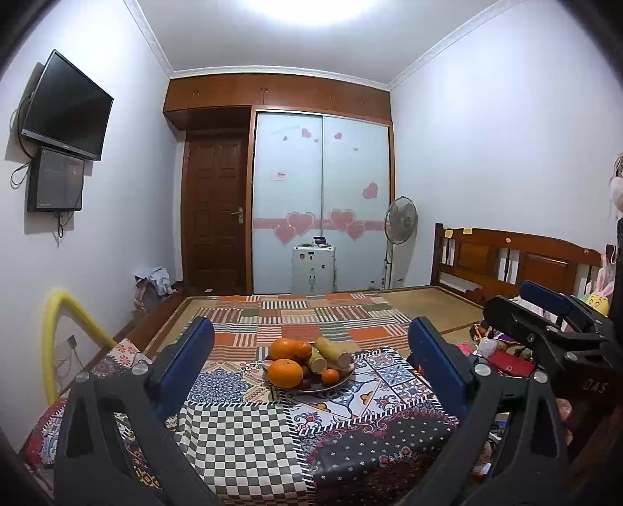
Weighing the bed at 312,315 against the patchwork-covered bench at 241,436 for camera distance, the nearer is the patchwork-covered bench.
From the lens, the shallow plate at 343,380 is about 0.4m away.
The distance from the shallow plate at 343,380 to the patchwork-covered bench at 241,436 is 0.2m.
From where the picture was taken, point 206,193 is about 2.7m away.
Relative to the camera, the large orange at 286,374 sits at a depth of 0.4m.
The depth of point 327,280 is 2.1m.
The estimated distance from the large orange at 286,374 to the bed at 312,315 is 0.9m.
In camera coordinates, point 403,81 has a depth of 2.0m.
